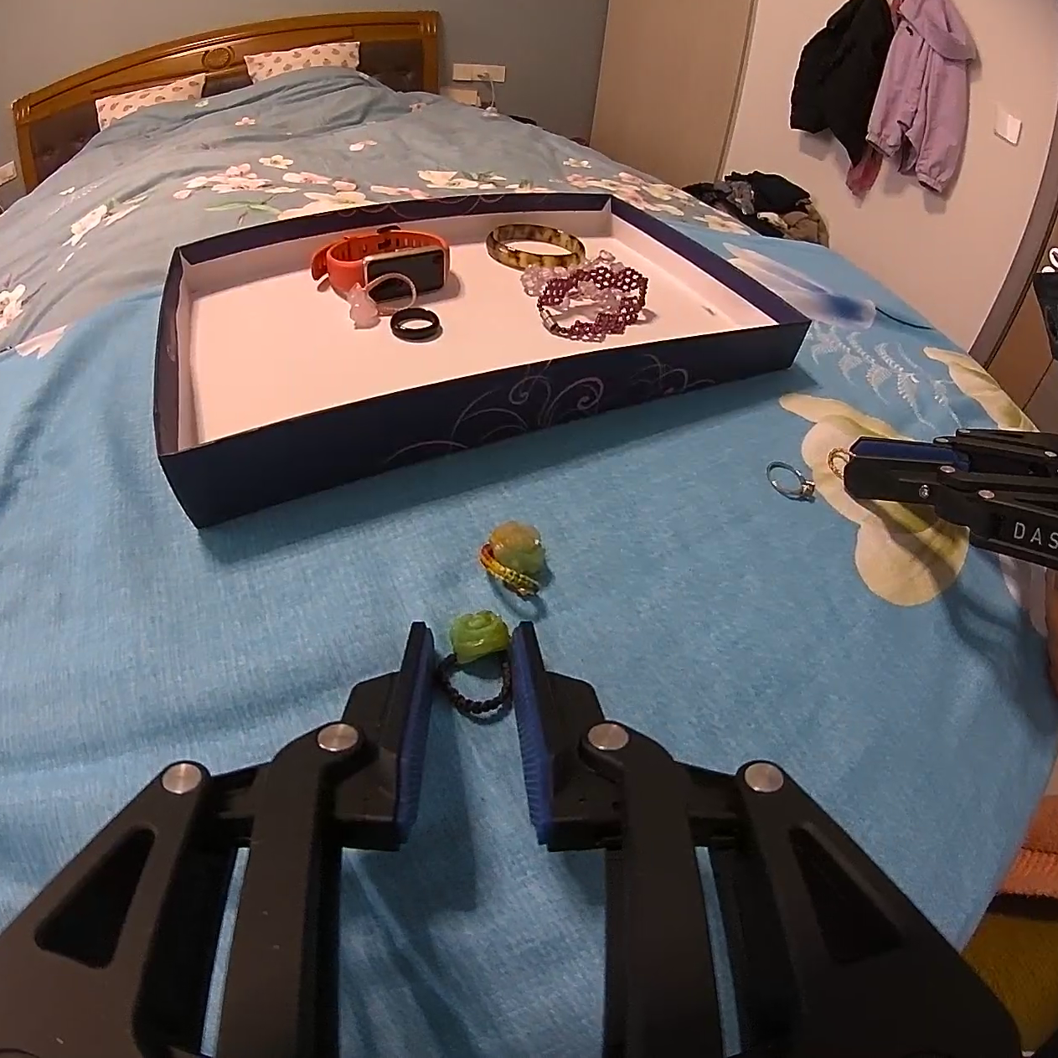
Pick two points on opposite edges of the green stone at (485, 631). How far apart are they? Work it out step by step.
Physical size: about 1.4 cm
Endpoints: (452, 643), (506, 625)
Apparent size = sqrt((506 - 452)^2 + (643 - 625)^2) = 57 px
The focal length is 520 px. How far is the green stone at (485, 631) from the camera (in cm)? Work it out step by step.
Depth = focal length * physical size / apparent size = 520 * 1.4 / 57 = 12.8 cm
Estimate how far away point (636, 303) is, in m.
0.245
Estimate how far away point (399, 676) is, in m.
0.103
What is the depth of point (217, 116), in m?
1.160
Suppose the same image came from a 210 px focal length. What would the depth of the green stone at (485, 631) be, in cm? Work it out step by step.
Depth = focal length * physical size / apparent size = 210 * 1.4 / 57 = 5.2 cm
